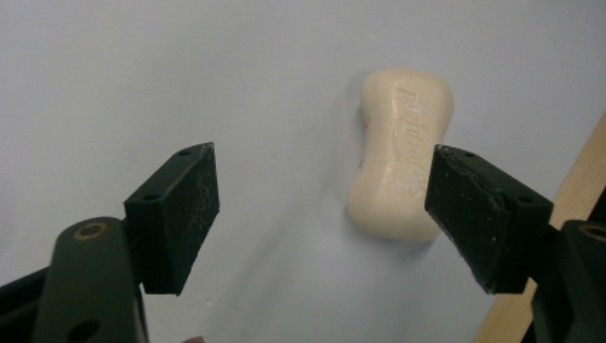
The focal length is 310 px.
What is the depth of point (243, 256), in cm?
16.8
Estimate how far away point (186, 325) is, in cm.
15.9
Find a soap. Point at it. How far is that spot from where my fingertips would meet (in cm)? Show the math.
Where the fingertips would meet: pixel (316, 158), depth ~ 10.8 cm
Soap: pixel (406, 96), depth ~ 16.1 cm
Forward = object depth - fingertip depth = 16.1 - 10.8 = 5.3 cm
Right of the fingertips ~ 4.9 cm
Down from the fingertips ~ -3.5 cm
Total distance = sqrt(forward**2 + right**2 + down**2) = sqrt(5.3**2 + 4.9**2 + (-3.5)**2) = 8.0 cm
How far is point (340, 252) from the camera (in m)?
0.170
